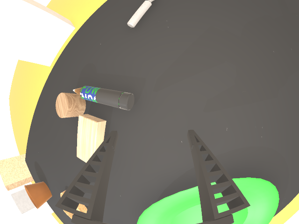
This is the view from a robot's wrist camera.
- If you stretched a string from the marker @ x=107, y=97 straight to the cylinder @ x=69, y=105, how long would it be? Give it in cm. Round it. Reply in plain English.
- It's about 6 centimeters.
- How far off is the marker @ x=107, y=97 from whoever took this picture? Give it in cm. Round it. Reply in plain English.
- It's about 13 centimeters away.
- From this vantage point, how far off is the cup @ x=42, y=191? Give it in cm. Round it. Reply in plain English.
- About 21 centimeters from the camera.
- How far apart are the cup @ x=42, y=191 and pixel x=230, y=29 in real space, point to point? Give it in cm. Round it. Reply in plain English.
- About 57 centimeters.
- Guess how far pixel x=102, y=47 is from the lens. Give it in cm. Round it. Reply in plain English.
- Somewhere near 15 centimeters.
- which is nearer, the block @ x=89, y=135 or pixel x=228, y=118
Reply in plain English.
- It looks like pixel x=228, y=118 is nearer.
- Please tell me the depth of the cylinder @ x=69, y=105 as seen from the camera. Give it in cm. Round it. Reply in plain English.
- 13 centimeters.
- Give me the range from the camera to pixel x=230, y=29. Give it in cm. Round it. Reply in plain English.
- Depth: 10 centimeters.
